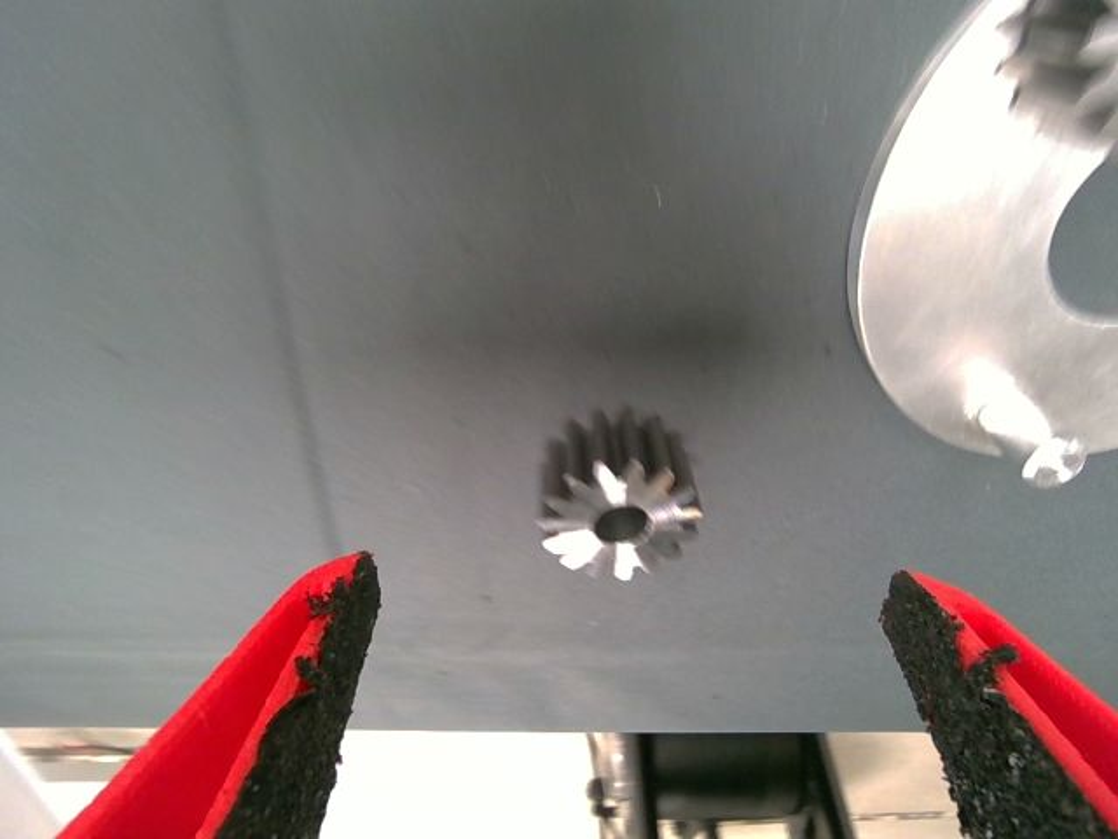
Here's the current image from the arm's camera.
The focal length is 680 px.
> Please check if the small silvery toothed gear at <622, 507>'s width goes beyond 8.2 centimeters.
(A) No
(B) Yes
(A)
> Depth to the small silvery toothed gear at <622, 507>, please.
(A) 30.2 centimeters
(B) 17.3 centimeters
(B)
